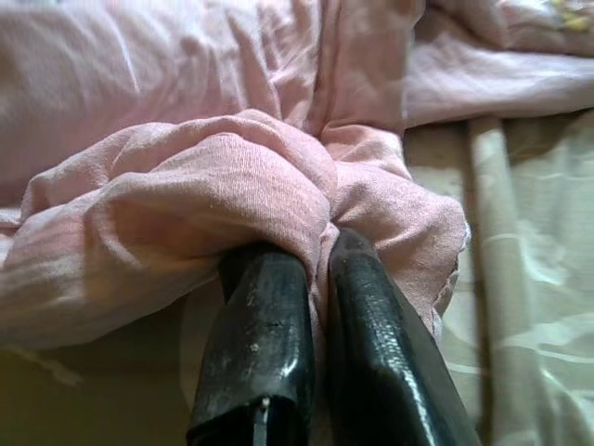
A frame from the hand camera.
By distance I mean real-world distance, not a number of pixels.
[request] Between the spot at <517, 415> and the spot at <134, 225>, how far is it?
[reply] They're about 17 cm apart.
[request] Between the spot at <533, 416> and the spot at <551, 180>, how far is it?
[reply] They're about 15 cm apart.
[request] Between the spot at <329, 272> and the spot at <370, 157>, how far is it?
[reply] They're about 12 cm apart.
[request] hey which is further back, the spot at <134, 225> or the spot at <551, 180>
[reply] The farther one is the spot at <551, 180>.
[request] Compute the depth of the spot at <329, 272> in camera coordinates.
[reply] The depth is 8 cm.
